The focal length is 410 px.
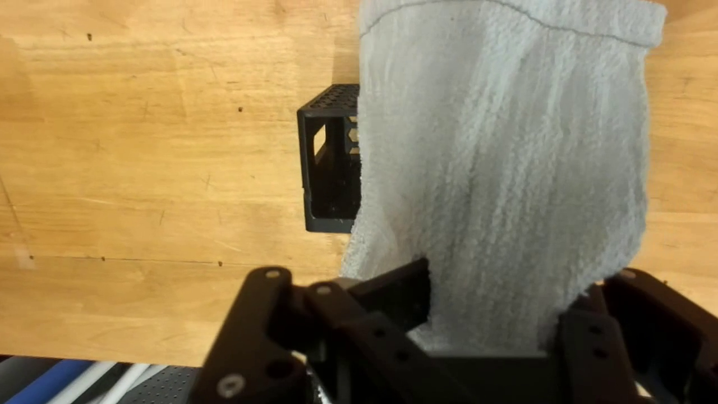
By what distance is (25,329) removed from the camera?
51.2cm

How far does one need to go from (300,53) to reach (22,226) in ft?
1.209

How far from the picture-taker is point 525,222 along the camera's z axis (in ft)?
0.422

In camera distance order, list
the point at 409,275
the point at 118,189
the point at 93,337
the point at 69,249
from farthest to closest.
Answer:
the point at 93,337 > the point at 69,249 > the point at 118,189 > the point at 409,275

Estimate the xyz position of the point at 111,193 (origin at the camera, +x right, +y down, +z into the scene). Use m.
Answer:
(-0.258, -0.012, 0.426)

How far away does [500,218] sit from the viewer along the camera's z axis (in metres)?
0.131

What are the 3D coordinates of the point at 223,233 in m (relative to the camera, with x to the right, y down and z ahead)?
(-0.144, 0.030, 0.432)

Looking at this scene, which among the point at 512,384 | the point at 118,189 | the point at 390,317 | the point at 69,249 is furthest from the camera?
the point at 69,249

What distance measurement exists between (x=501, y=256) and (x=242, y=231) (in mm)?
344

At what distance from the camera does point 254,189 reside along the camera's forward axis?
40.8 centimetres

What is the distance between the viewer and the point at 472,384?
75 mm

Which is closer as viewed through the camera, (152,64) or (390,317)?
(390,317)

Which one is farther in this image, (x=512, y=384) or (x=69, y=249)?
(x=69, y=249)

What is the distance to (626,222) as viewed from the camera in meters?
0.124

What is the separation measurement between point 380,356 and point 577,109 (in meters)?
0.103

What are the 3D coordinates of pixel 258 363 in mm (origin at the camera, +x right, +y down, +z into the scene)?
(-22, 35, 89)

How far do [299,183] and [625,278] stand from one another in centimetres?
31.6

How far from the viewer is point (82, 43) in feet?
1.210

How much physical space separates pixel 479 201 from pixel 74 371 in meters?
1.025

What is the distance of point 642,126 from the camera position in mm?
131

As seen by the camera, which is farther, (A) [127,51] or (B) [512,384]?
(A) [127,51]

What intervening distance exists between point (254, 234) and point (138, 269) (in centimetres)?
14.7

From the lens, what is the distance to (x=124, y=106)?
38.7 centimetres
